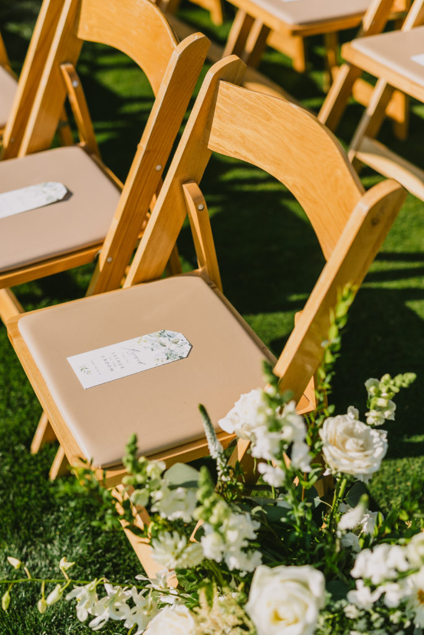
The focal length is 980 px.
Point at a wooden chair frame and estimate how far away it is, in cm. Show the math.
Position in the image: (313, 190)
Edges: (107, 483), (313, 117)
Apparent size = sqrt((313 - 107)^2 + (483 - 117)^2) = 420 px
Physical size ≈ 63.1 cm
Distance = focal length * physical size / apparent size = 980 * 63.1 / 420 = 147.2 cm
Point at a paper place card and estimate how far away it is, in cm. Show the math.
Position in the image: (128, 358)
Edges: (74, 371), (188, 341)
Apparent size = sqrt((188 - 74)^2 + (371 - 341)^2) = 118 px
Physical size ≈ 19.0 cm
Distance = focal length * physical size / apparent size = 980 * 19.0 / 118 = 157.8 cm
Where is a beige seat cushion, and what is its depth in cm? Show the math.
Position in the image: (152, 388)
Edges: (43, 374), (268, 353)
Apparent size = sqrt((268 - 43)^2 + (374 - 353)^2) = 226 px
Physical size ≈ 36.0 cm
Distance = focal length * physical size / apparent size = 980 * 36.0 / 226 = 156.1 cm
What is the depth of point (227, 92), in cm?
154.1
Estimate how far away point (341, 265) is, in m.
1.35
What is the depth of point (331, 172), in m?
1.40
